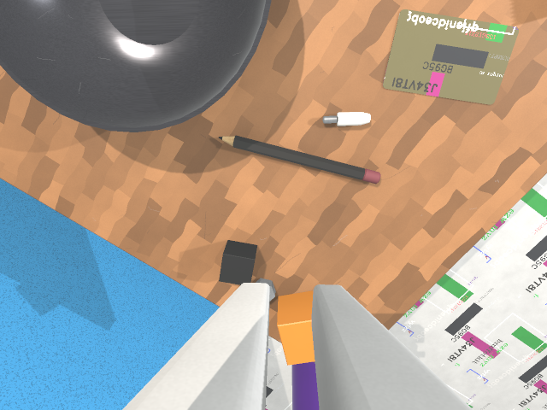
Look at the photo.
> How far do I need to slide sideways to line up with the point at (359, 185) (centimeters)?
6.2 centimetres to the right
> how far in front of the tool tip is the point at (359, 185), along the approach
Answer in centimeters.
20.0 centimetres
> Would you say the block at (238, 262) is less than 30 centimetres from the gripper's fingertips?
Yep
